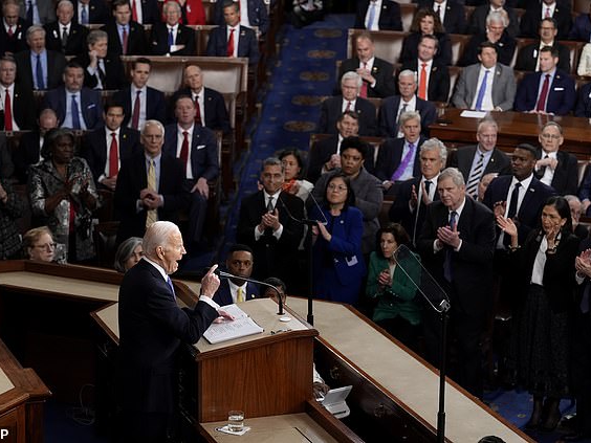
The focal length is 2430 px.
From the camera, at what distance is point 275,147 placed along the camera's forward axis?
63.5 feet

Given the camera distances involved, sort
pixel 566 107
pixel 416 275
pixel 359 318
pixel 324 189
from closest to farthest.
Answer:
pixel 416 275 → pixel 359 318 → pixel 324 189 → pixel 566 107

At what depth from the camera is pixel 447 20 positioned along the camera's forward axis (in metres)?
20.5

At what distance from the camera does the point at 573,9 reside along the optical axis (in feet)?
70.8

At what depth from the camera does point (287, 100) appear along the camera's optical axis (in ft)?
69.0

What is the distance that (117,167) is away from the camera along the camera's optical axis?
16.3m

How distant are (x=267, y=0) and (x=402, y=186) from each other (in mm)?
7716

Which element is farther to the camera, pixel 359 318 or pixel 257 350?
pixel 359 318

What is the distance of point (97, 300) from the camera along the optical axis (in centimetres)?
1174

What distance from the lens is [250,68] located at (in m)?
19.9

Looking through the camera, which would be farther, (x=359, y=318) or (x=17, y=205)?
(x=17, y=205)

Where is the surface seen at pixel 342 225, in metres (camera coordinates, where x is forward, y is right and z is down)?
(13.44, 0.26, 0.02)

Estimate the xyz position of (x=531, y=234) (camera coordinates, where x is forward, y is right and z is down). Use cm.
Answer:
(1268, 123, 7)

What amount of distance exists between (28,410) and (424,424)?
148 cm

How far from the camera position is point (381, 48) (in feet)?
65.2

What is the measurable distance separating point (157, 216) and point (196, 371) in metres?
6.51

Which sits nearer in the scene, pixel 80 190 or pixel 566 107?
pixel 80 190

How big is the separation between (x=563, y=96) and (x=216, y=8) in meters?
3.91

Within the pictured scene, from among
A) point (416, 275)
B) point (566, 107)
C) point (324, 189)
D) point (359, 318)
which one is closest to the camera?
point (416, 275)

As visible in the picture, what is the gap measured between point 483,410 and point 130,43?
10670 millimetres

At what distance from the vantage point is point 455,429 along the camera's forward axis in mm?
9138

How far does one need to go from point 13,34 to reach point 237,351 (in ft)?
36.8

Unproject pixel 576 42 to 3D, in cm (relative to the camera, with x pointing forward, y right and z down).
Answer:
(1979, 229, -146)
